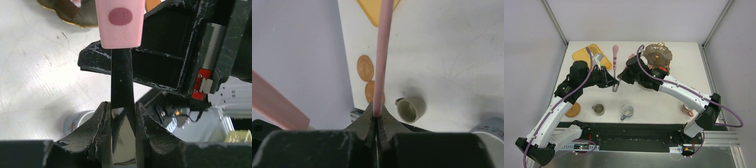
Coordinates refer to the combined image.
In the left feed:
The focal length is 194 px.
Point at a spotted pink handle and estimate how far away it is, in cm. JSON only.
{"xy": [120, 10], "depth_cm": 8.8}
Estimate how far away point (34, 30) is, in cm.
37.9
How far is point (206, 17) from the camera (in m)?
0.128
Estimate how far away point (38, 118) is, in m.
0.367
